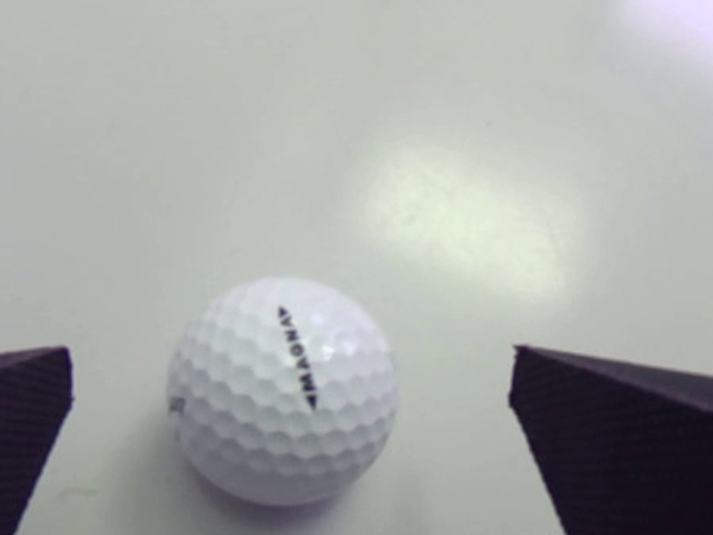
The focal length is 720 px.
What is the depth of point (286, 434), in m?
0.112
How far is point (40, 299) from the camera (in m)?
0.162
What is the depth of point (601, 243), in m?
0.179
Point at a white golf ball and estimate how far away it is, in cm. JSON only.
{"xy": [285, 389], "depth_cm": 11.4}
